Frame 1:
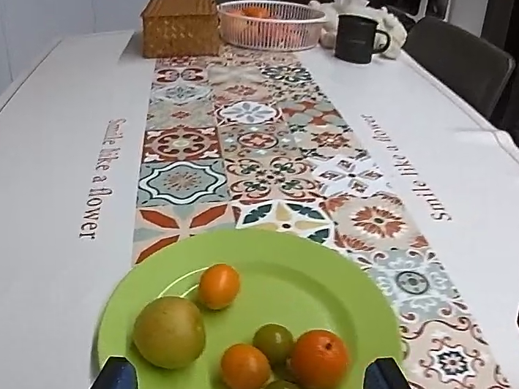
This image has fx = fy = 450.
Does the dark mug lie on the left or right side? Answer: right
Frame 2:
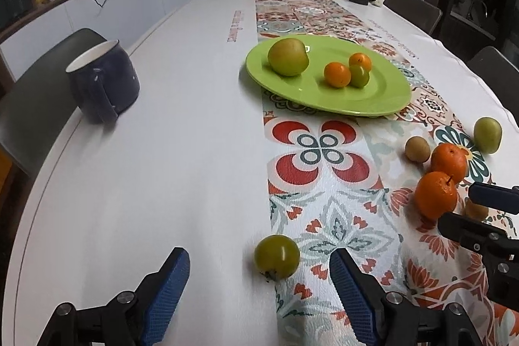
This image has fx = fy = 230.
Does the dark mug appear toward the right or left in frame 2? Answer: left
